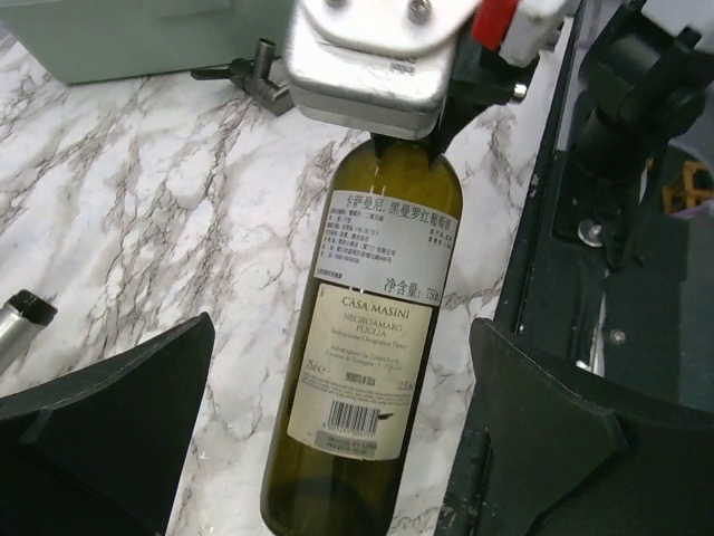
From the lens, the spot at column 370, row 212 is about 0.209 meters away.
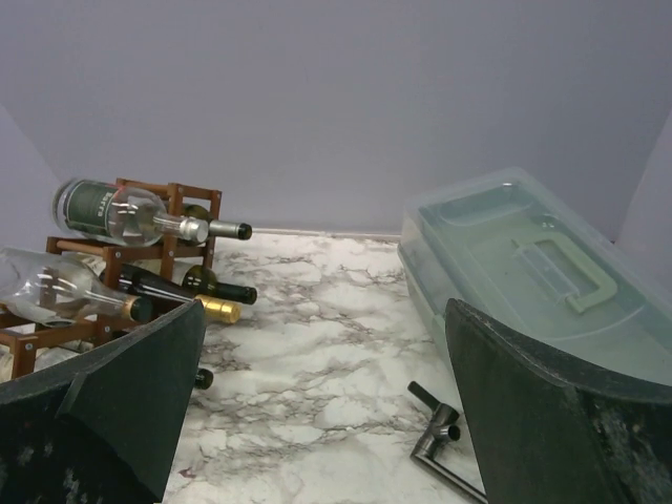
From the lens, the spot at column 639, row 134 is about 0.623 meters away.
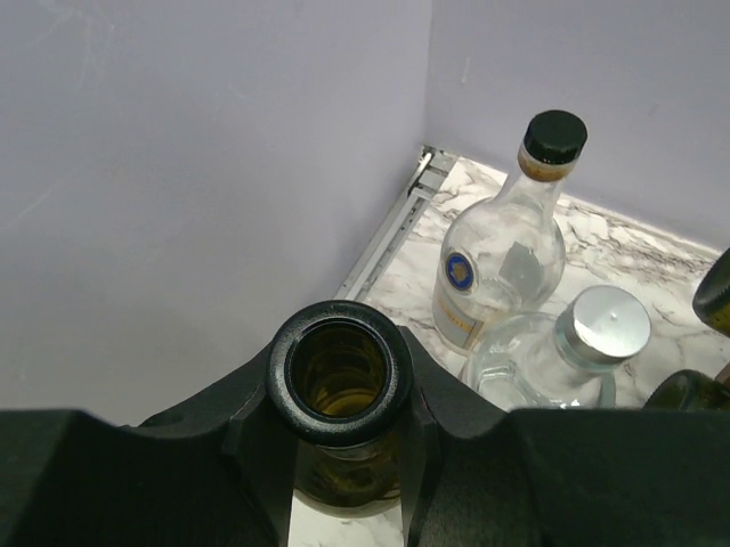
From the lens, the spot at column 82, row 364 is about 0.210 meters away.
